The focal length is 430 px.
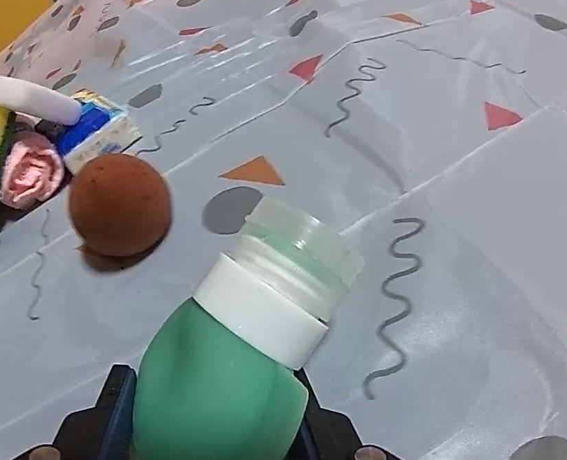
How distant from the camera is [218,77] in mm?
293

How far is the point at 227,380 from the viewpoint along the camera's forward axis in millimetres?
89

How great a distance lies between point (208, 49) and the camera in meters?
0.335

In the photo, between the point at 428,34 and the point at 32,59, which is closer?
the point at 428,34

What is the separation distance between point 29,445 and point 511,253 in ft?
0.649

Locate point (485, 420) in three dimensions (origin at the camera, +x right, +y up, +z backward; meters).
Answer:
(0.063, -0.054, -0.107)

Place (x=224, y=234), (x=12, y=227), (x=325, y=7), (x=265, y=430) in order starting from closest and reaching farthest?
(x=265, y=430) → (x=224, y=234) → (x=12, y=227) → (x=325, y=7)

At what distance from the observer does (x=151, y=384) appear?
9.5 cm

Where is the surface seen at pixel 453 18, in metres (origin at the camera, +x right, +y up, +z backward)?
(0.139, 0.165, -0.286)

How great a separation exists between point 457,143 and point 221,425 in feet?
0.551

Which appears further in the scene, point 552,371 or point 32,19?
point 32,19

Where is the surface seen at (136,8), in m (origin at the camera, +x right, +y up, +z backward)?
(-0.160, 0.265, -0.431)

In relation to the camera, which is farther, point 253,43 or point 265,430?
point 253,43

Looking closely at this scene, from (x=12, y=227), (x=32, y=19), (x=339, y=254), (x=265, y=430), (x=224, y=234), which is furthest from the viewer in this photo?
(x=32, y=19)

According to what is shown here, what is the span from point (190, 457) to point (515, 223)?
5.67 inches

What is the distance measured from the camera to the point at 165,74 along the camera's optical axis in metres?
0.322

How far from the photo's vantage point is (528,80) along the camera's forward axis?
0.218 m

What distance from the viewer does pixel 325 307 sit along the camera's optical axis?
10.3cm

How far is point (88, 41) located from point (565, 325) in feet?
1.811

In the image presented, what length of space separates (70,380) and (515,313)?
0.169m

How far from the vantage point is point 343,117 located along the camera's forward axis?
22.3 cm

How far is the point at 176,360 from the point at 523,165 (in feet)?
0.558

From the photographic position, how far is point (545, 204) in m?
0.156
